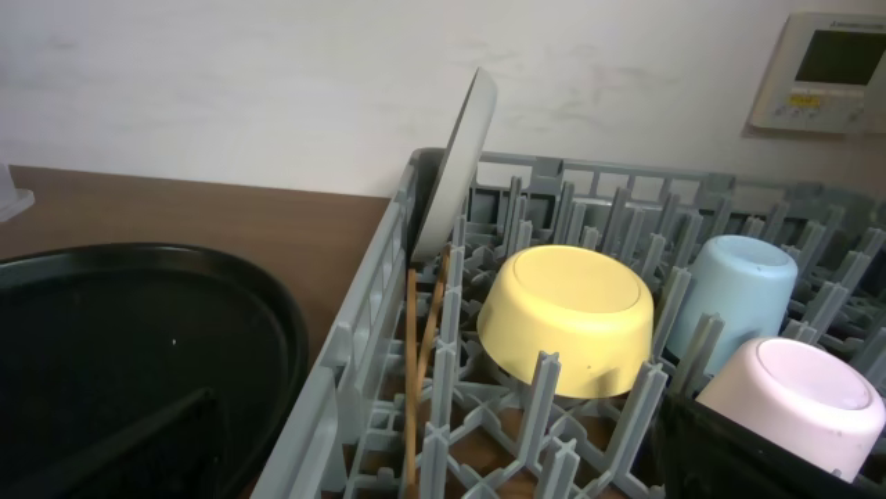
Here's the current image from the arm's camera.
- Hey, is the hand aimed at the yellow bowl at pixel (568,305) to within about 4 centimetres? (Y/N)
- N
- How far must you still advance to be level with the shallow black tray at pixel (143,325)? Tell me briefly.
- 23.5 centimetres forward.
- Say the depth of the yellow bowl. Tell me briefly.
- About 26.4 centimetres.
- The gripper needs to line up with the shallow black tray at pixel (143,325); what side-to-side move does that take? Tell me briefly.
- Should be 24.6 centimetres left.
